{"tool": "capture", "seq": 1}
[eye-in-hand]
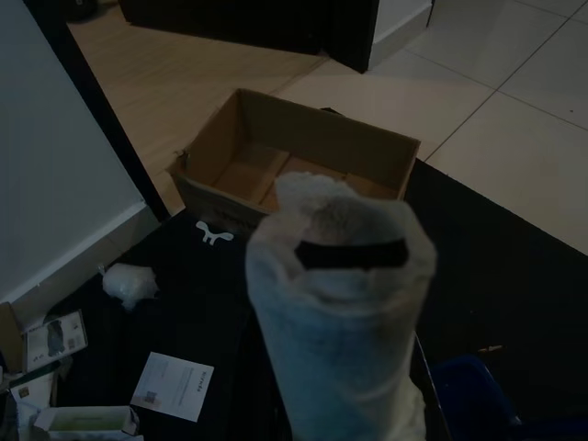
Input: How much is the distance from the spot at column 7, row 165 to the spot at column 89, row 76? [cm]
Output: 18 cm
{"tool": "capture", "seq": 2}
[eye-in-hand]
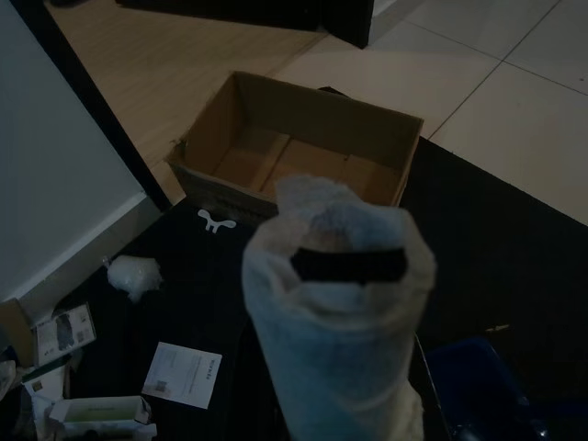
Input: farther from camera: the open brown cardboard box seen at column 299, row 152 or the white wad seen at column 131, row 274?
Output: the open brown cardboard box
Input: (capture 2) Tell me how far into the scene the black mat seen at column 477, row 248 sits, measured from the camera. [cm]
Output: 77 cm
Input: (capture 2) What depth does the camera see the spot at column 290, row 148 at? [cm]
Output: 95 cm
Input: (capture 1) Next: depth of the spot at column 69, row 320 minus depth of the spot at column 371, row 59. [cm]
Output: -60 cm
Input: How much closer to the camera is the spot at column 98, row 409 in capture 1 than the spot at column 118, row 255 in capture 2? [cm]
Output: 19 cm
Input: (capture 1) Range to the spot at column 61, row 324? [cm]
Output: 72 cm
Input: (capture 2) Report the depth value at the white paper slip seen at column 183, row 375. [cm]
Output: 67 cm
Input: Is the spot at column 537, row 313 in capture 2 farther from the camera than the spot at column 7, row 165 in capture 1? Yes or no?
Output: yes
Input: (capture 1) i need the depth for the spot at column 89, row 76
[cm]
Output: 55 cm
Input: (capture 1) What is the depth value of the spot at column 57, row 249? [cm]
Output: 70 cm
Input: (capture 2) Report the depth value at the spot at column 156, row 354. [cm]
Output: 69 cm
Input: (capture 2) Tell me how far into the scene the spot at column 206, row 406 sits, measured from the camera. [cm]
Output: 64 cm
